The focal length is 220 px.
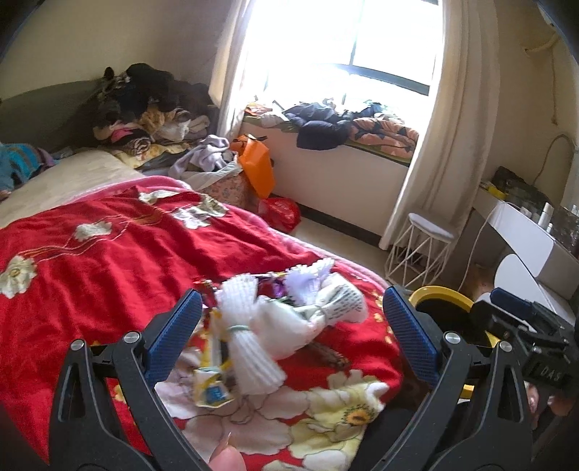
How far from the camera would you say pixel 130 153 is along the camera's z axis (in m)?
1.194

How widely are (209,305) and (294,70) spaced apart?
2.573 metres

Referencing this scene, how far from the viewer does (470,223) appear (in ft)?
3.698

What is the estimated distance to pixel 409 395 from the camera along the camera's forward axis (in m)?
0.249

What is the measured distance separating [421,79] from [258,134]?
169.9 centimetres

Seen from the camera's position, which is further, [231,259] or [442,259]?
[442,259]

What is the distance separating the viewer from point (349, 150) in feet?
4.791

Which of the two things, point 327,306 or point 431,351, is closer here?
point 431,351

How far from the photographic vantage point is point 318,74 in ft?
6.383

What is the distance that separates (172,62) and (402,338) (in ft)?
9.582

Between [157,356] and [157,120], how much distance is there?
5.604 ft

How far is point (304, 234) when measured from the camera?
1.598 meters

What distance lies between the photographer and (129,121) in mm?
1115

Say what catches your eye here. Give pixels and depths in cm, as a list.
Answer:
- purple wrapper (274, 286): 31.6 cm
- yellow snack wrapper (212, 388): 16.3 cm
- red flowered blanket (108, 253): 29.7 cm

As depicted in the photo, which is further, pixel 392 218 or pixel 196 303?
pixel 392 218

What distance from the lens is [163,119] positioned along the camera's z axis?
1.284 m

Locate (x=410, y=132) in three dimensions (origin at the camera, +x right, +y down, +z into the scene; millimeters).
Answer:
(808, -655, 1233)

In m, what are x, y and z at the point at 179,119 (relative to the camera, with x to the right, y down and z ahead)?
(-0.831, -0.838, 1.382)
